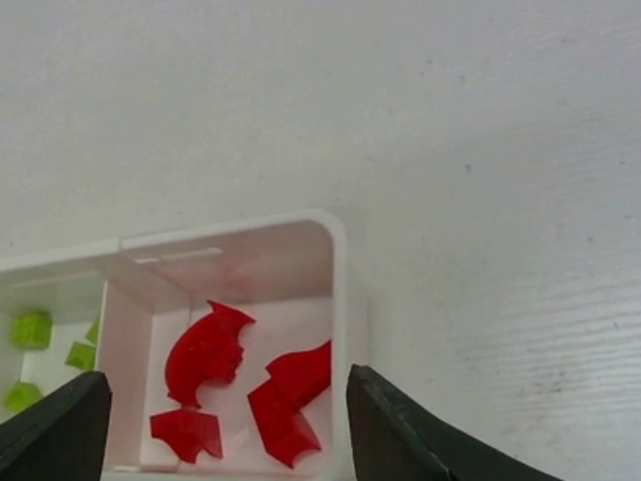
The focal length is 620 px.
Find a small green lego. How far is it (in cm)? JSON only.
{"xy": [32, 328], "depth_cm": 33.1}
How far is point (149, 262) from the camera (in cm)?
26.5
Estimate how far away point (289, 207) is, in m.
0.298
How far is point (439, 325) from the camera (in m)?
0.249
